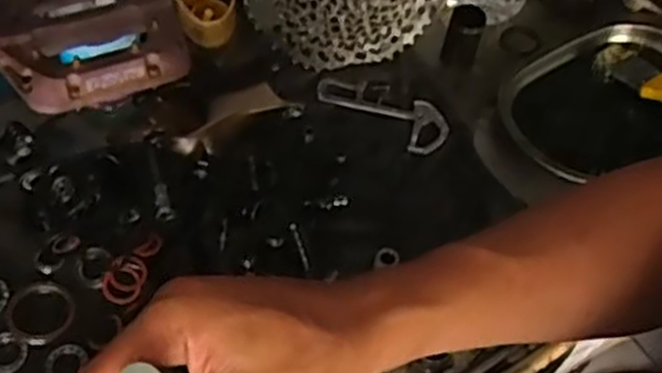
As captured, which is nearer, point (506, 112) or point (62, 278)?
point (62, 278)

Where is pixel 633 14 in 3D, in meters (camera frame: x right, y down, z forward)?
(0.312, -0.178, 0.831)

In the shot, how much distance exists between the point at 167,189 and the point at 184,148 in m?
0.04

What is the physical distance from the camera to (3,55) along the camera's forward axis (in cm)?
39.0

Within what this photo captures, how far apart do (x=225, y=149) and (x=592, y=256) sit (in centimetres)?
36.0

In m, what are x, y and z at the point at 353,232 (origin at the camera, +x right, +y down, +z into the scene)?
(0.018, 0.037, 0.647)

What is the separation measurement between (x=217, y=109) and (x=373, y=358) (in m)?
0.38

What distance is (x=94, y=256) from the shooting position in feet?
2.04

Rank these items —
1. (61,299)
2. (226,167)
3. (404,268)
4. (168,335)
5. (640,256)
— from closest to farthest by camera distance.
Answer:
(168,335)
(404,268)
(640,256)
(61,299)
(226,167)

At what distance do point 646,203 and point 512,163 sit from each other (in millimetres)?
297

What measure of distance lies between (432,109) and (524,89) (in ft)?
0.29

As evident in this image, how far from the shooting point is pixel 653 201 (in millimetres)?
408

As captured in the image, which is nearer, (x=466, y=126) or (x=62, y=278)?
(x=62, y=278)

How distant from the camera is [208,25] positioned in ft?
2.21

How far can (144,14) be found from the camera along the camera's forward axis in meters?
0.42

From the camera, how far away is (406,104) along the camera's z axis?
74.0 cm

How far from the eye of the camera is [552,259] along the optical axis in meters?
0.39

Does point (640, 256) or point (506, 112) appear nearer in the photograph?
point (640, 256)

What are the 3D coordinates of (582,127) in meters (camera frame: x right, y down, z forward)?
(0.225, -0.053, 0.724)

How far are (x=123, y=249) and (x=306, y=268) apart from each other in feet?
0.49

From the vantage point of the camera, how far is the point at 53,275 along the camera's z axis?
2.029ft

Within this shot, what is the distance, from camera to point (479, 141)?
721 millimetres

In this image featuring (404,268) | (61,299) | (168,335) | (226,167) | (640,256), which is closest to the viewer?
(168,335)
